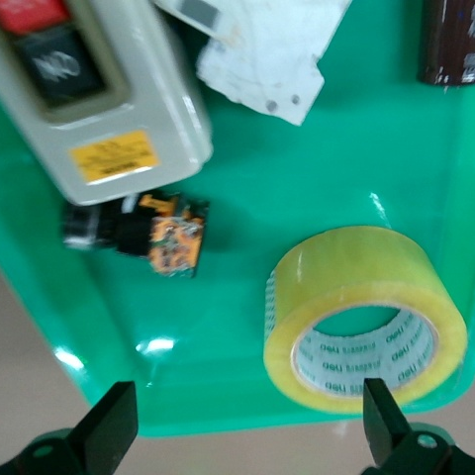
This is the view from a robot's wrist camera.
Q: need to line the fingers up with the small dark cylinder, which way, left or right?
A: Right
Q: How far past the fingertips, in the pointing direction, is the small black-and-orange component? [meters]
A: 0.029 metres
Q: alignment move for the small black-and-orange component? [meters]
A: 0.051 metres to the left, 0.064 metres up
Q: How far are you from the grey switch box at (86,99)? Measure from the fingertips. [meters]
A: 0.128 metres
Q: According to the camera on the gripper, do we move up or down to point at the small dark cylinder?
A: Up
